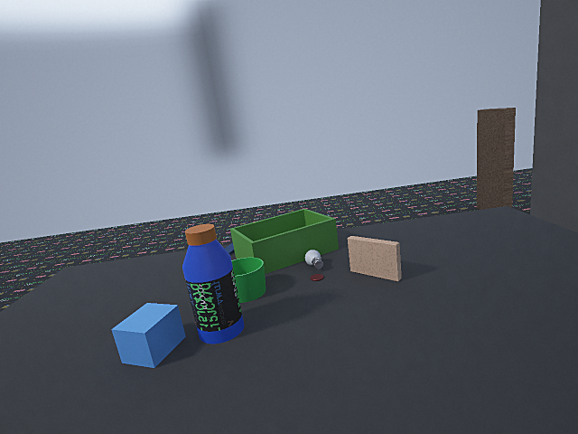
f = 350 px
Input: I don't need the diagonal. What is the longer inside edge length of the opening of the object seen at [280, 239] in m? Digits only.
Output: 0.136
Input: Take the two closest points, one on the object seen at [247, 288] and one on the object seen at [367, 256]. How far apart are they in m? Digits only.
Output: 0.118
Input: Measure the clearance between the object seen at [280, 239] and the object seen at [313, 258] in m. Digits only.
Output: 0.013
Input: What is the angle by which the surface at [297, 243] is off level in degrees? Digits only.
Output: 90
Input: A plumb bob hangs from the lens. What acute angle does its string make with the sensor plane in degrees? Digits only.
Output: 16
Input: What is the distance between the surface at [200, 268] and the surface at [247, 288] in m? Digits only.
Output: 0.107
